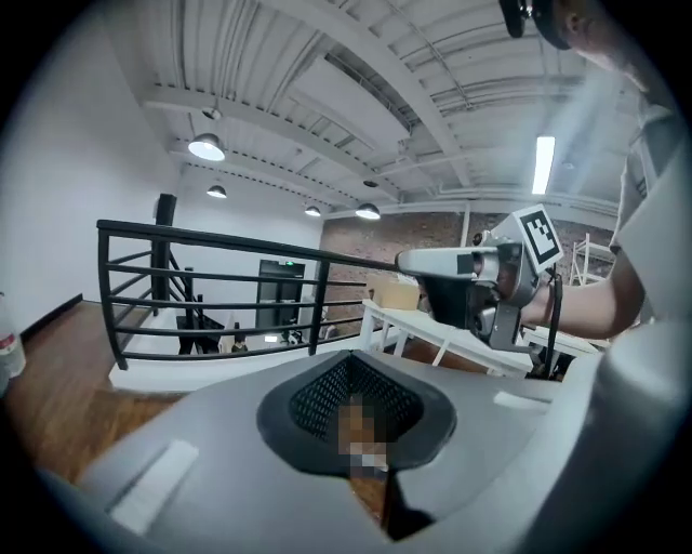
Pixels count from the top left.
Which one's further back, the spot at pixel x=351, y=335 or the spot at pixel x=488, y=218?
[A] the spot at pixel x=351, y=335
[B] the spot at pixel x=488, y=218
B
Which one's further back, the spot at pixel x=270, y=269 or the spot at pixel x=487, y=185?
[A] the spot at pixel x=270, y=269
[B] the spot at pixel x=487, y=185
A
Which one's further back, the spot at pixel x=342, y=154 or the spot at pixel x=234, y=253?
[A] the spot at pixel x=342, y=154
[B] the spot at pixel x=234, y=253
B
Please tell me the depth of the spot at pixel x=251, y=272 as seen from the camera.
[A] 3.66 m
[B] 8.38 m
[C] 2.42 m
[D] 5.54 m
D
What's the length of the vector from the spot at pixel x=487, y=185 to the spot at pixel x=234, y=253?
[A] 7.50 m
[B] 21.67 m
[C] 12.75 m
A
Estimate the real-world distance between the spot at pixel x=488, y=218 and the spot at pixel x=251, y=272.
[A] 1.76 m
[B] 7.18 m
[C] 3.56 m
B
